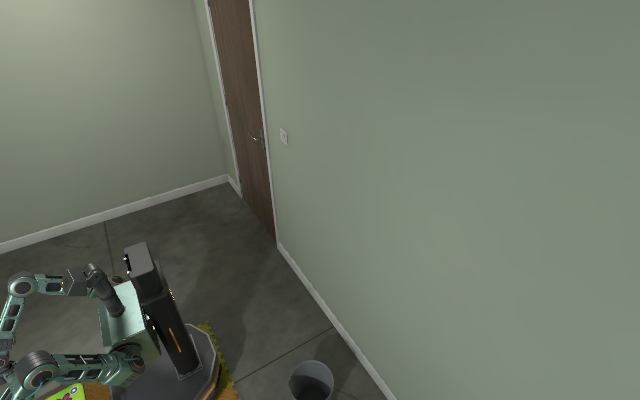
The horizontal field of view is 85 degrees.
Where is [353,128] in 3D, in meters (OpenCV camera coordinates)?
(0.139, -0.296, 1.447)

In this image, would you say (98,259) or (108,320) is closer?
(108,320)

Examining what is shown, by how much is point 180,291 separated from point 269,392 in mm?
1061

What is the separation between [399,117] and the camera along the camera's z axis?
3.899 ft

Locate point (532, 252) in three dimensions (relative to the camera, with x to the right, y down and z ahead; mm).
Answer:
(562, 139, 922)

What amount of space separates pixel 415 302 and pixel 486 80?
0.950m

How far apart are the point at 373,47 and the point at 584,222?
808 millimetres

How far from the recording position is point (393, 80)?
1155 millimetres

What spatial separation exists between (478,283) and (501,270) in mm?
118

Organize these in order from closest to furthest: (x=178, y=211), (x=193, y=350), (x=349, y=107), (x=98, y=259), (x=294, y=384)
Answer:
(x=349, y=107) < (x=193, y=350) < (x=294, y=384) < (x=98, y=259) < (x=178, y=211)

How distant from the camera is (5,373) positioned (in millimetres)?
1524

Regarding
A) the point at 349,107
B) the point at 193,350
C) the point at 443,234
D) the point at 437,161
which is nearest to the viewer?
the point at 437,161

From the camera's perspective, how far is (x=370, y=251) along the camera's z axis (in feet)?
5.462

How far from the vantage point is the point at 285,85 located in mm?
1862

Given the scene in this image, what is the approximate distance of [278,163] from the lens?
7.692 feet

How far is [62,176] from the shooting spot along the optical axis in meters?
2.938

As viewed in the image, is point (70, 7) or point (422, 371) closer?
point (422, 371)

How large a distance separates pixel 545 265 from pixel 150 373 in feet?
6.461

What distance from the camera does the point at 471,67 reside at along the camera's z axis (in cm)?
89.7

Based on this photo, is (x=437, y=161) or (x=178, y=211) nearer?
(x=437, y=161)

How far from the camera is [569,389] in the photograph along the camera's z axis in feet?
3.162

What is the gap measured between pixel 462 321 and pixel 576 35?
952 millimetres

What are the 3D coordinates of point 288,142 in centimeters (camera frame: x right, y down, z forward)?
(-18.8, -34.3, 208.1)
